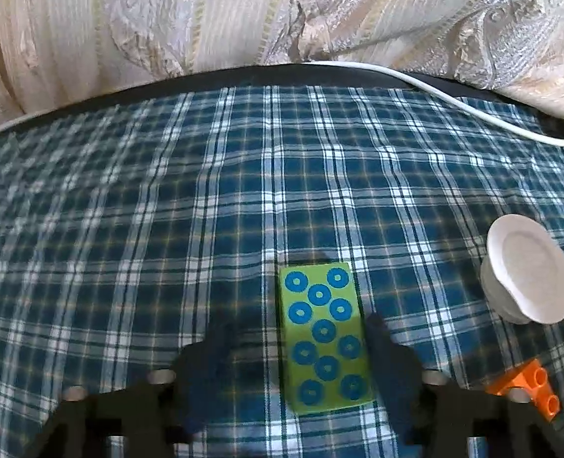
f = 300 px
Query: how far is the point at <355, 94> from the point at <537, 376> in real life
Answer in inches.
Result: 9.7 inches
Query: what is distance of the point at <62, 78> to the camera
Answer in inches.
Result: 9.4 inches
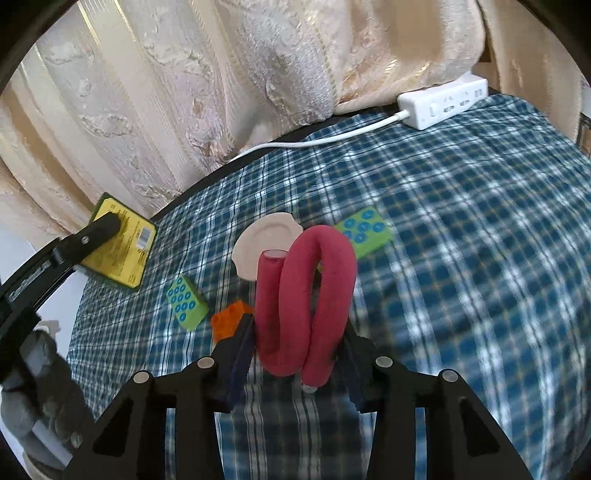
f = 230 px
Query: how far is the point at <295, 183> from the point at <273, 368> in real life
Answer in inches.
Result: 7.9 inches
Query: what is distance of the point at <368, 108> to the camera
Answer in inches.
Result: 10.8 inches
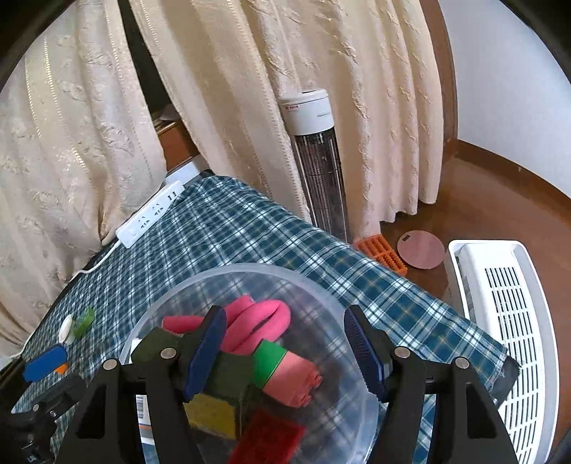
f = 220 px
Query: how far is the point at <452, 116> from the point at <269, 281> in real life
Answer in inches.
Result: 93.1 inches
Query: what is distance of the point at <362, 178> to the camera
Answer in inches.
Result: 29.4 inches
